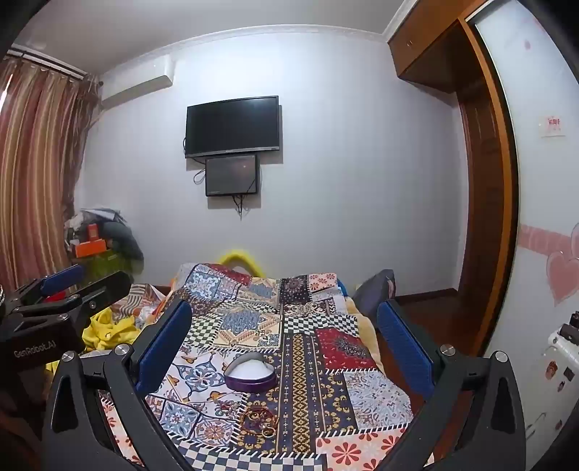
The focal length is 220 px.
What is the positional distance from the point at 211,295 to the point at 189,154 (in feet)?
3.881

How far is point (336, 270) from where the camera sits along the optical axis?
1.728 m

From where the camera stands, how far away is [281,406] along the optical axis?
1.001 feet

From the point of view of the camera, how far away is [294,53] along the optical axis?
4.638 feet

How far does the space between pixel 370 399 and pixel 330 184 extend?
1496 mm

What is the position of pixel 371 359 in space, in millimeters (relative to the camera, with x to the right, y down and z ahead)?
(207, 278, 436)

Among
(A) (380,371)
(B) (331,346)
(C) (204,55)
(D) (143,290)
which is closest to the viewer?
(A) (380,371)

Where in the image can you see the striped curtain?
(32, 174)

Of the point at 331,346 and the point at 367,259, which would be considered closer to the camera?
the point at 331,346

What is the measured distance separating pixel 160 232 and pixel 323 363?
5.672 feet

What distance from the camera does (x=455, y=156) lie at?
1516 mm

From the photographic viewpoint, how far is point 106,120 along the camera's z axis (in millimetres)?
1512

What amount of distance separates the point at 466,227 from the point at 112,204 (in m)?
3.341

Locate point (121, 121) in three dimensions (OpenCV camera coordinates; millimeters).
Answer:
(-1551, -1141, 1524)

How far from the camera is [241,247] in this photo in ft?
5.615

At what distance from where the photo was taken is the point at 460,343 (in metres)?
1.114

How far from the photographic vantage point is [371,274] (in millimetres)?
1732

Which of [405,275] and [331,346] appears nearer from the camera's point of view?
[331,346]
